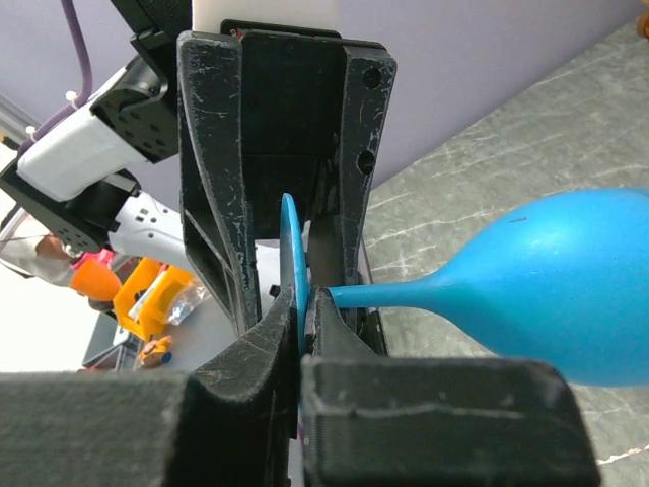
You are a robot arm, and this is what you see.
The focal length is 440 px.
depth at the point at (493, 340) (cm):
15
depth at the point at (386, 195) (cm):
73
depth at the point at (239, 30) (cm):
17
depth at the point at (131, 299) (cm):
95
